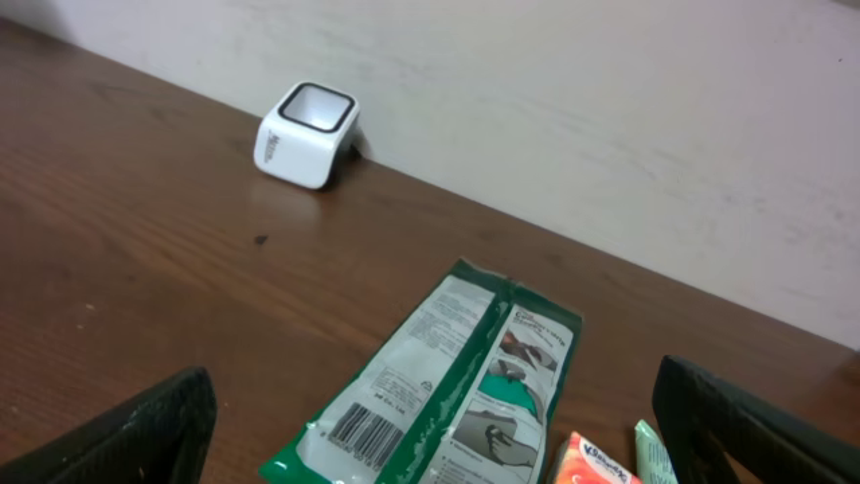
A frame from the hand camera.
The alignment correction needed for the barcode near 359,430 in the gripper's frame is 40 mm to the left and 136 mm down.
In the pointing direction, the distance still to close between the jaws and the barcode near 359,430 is 113 mm.
